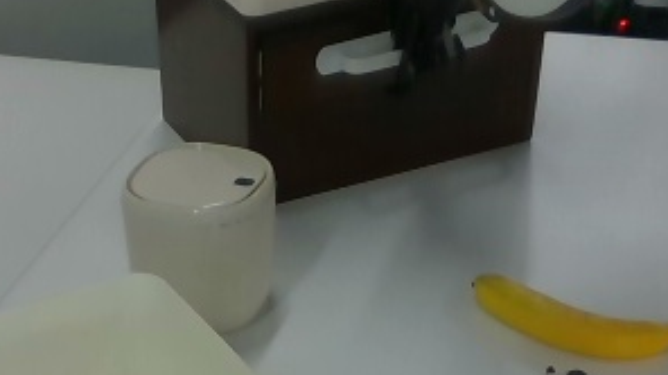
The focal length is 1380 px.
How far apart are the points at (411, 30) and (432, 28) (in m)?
0.030
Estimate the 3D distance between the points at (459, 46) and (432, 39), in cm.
5.5
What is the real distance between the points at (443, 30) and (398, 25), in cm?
7.5
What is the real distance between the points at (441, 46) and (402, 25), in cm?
6.3
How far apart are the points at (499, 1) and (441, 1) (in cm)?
16.5
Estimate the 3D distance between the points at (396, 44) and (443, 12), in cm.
10.5
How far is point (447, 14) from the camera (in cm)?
128.1
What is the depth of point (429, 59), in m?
1.321
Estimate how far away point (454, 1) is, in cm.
126.6
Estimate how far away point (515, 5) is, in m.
1.096
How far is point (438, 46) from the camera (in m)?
1.305
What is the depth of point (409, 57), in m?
1.370
